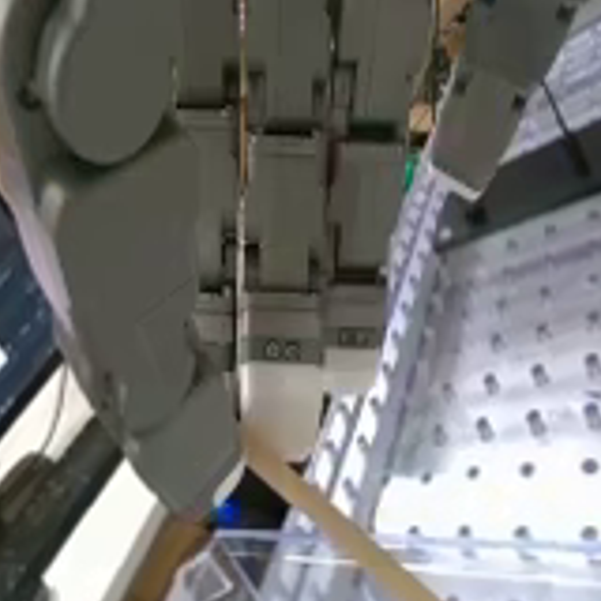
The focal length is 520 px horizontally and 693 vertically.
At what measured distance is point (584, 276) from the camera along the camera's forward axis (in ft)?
0.97

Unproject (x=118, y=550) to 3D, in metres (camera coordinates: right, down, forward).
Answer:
(-0.191, 0.197, 0.535)

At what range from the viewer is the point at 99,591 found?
1.661 ft

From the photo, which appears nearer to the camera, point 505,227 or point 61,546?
point 505,227

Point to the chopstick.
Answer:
[381, 561]

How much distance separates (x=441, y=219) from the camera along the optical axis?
0.43 meters

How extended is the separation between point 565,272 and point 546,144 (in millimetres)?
124

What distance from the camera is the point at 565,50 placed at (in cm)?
51.4

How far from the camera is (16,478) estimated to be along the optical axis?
80.9 centimetres

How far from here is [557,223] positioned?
1.120 ft

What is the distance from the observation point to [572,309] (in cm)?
28.5

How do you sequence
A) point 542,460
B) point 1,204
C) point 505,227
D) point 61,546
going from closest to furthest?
point 542,460 → point 505,227 → point 61,546 → point 1,204

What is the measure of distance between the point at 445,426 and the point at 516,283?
3.54 inches

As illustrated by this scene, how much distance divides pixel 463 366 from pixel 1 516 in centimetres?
73.0

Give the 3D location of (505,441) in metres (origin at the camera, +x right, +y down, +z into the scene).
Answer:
(0.098, 0.051, 0.258)

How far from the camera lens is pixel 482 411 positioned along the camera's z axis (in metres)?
0.28

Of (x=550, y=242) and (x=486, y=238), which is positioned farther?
(x=486, y=238)
